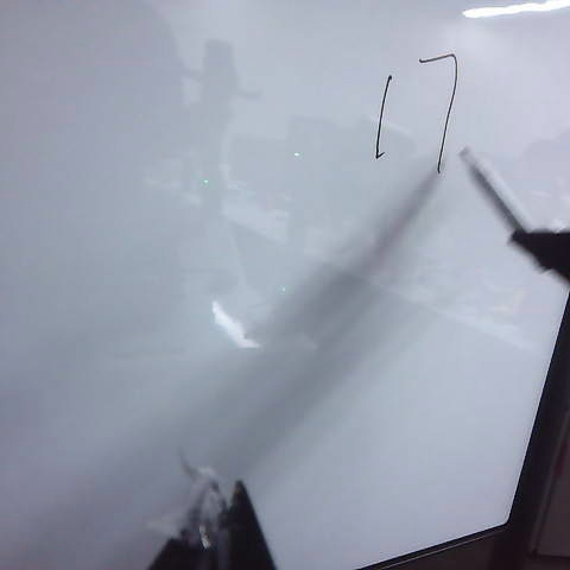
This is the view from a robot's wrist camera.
the depth at the whiteboard @ column 162, row 254? (in centimetres) Tell me briefly.
About 39.7 cm from the camera.
How should I move, left or right, to get my gripper in line with the whiteboard @ column 162, row 254? Tell me briefly.
The whiteboard @ column 162, row 254? left.
What forward distance along the gripper's pointing direction separates the fingertips from the short curved black stroke @ column 438, row 58? (in centimetres) Tell me briefly.
41.9 cm more.
